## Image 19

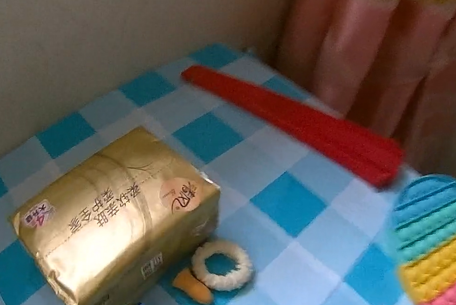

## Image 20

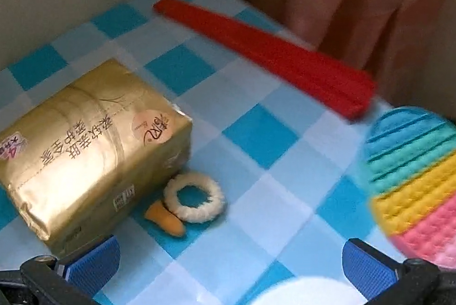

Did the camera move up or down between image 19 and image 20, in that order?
down

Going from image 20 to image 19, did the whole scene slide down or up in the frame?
down

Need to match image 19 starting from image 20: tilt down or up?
up

